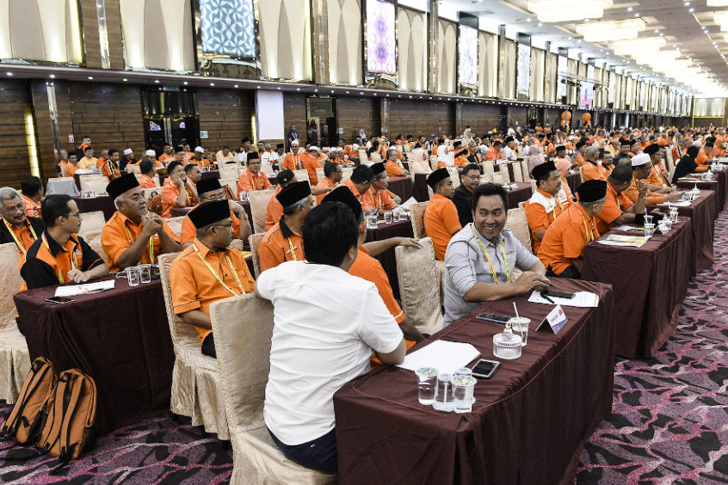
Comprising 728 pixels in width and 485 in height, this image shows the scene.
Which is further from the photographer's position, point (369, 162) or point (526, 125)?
point (526, 125)

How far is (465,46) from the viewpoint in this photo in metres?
21.4

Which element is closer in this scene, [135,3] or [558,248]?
[558,248]

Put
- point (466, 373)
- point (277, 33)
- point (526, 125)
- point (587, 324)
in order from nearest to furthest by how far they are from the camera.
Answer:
point (466, 373) < point (587, 324) < point (277, 33) < point (526, 125)

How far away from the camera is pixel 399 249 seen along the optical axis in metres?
3.19

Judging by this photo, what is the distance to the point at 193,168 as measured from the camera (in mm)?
6621

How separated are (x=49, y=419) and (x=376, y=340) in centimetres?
214

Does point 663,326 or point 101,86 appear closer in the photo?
point 663,326

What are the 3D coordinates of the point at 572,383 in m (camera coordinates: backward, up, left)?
(-2.28, -0.60, -0.88)

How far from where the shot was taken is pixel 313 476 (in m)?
1.78

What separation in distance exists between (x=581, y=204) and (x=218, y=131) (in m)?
12.0

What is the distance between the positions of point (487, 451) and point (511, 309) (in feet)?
3.37

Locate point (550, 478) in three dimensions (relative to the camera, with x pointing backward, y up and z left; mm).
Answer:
(-2101, -924, -729)

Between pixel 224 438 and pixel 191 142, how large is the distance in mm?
12266

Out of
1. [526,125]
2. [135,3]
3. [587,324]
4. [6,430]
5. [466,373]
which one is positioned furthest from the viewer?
[526,125]

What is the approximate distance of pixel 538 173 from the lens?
4.78m

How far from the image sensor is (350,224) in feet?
5.77

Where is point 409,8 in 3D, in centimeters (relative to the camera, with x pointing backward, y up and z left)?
(-1844, 792, -152)

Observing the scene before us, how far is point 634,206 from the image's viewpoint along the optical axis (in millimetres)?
4657

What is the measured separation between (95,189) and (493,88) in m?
20.0

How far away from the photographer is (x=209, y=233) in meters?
2.79

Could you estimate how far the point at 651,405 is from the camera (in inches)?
125

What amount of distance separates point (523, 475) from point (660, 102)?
2557 inches
